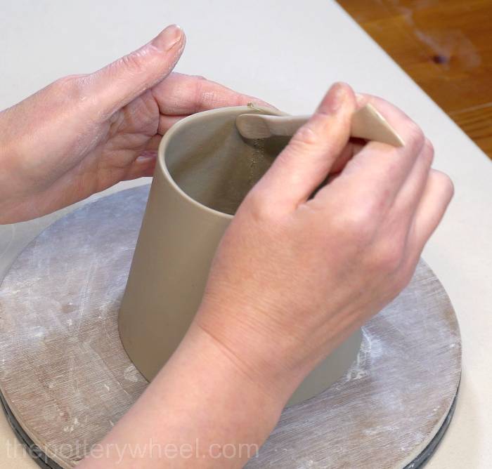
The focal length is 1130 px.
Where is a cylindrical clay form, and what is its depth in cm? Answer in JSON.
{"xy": [194, 239], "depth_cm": 48.3}
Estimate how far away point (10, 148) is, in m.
0.546
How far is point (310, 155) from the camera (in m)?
0.439
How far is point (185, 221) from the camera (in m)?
0.482
